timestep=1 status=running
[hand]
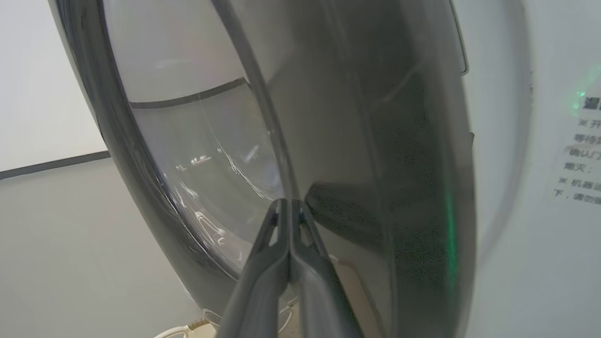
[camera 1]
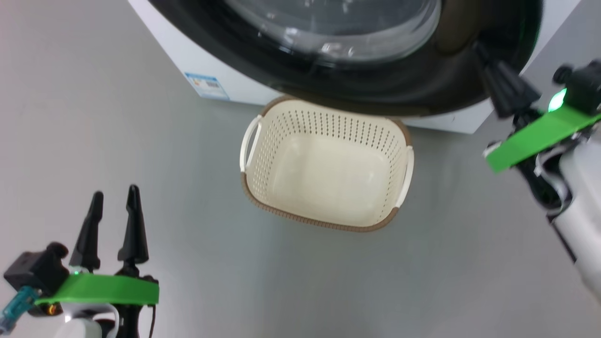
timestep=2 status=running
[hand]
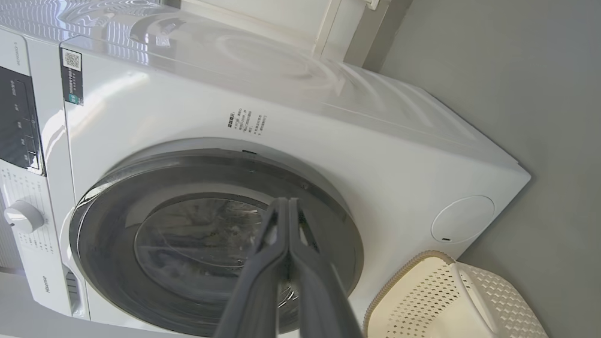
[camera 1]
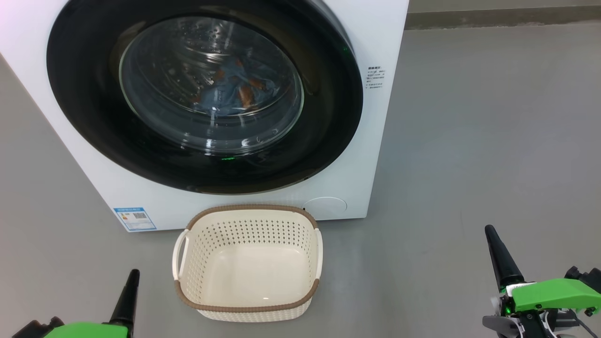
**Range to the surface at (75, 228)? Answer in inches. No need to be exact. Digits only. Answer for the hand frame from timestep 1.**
34

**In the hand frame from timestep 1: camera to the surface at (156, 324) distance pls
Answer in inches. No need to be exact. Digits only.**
23

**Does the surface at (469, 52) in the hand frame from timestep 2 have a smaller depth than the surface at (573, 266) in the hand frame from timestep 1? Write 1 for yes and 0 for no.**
0

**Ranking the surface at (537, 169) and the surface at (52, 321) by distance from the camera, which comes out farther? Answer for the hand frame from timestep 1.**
surface at (52, 321)

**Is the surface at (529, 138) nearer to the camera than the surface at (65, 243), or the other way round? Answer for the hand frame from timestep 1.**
surface at (529, 138)

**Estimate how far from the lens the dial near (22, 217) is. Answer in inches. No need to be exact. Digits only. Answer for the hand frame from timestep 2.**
16

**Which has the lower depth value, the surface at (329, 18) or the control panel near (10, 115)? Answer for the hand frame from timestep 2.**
control panel near (10, 115)

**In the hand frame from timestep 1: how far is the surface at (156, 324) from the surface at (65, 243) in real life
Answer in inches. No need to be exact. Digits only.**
18

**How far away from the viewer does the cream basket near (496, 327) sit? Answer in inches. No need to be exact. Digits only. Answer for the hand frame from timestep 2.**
14

